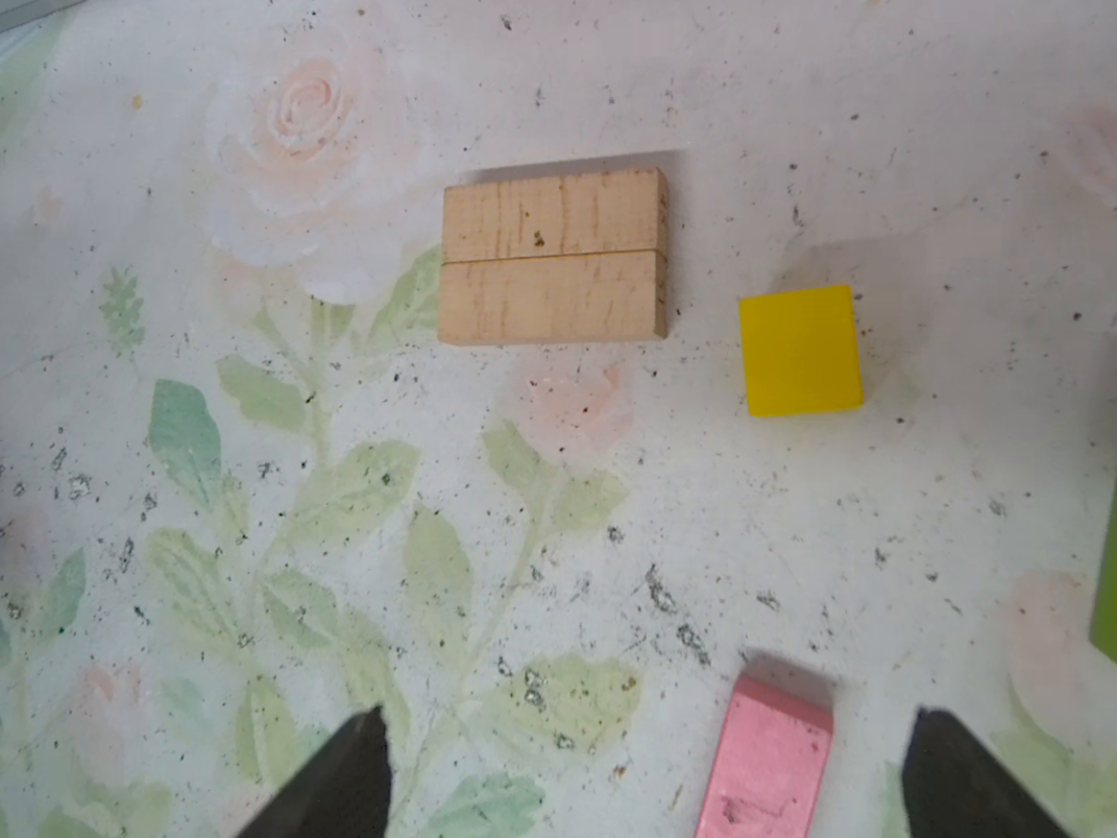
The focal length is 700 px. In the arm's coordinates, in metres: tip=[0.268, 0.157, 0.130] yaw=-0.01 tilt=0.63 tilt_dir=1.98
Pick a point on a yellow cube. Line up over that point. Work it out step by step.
Yellow cube: at (803, 364)
Where the gripper would land: (756, 573)
Offset right in the picture ≈ 0.016 m
Offset up in the picture ≈ 0.056 m
Picture right, in the arm's axes = (cos(yaw), sin(yaw)) = (cos(-0.01), sin(-0.01)) = (1.000, -0.010)
Picture up, in the arm's axes = (-sin(yaw), cos(yaw)) = (0.010, 1.000)
Move = offset right * picture right + offset up * picture up = 0.016 * (1.000, -0.010) + 0.056 * (0.010, 1.000) = (0.017, 0.056) m
Target = tip + move = (0.268, 0.157) + (0.017, 0.056) = (0.285, 0.213) m
Length of the move = sqrt(0.017^2 + 0.056^2) = 0.059 m
Lined up to begin with (within 0.02 m)? 0.059 >= 0.02, so no
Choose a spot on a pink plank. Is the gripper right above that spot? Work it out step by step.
Pink plank: at (775, 743)
Where the gripper would land: (756, 573)
Offset right in the picture ≈ 0.006 m
Offset up in the picture ≈ -0.039 m
Picture right, in the arm's axes = (cos(yaw), sin(yaw)) = (cos(-0.01), sin(-0.01)) = (1.000, -0.010)
Picture up, in the arm's axes = (-sin(yaw), cos(yaw)) = (0.010, 1.000)
Move = offset right * picture right + offset up * picture up = 0.006 * (1.000, -0.010) + (-0.039) * (0.010, 1.000) = (0.006, -0.039) m
Target = tip + move = (0.268, 0.157) + (0.006, -0.039) = (0.274, 0.118) m
Length of the move = sqrt(0.006^2 + (-0.039)^2) = 0.039 m
Lined up (within 0.02 m)? 0.039 >= 0.02, so no
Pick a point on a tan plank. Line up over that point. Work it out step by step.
Tan plank: at (587, 295)
Where the gripper would land: (756, 573)
Offset right in the picture ≈ -0.049 m
Offset up in the picture ≈ 0.080 m
Picture right, in the arm's axes = (cos(yaw), sin(yaw)) = (cos(-0.01), sin(-0.01)) = (1.000, -0.010)
Picture up, in the arm's axes = (-sin(yaw), cos(yaw)) = (0.010, 1.000)
Move = offset right * picture right + offset up * picture up = -0.049 * (1.000, -0.010) + 0.080 * (0.010, 1.000) = (-0.048, 0.080) m
Target = tip + move = (0.268, 0.157) + (-0.048, 0.080) = (0.220, 0.237) m
Length of the move = sqrt((-0.048)^2 + 0.080^2) = 0.093 m
Lined up to begin with (within 0.02 m)? 0.093 >= 0.02, so no
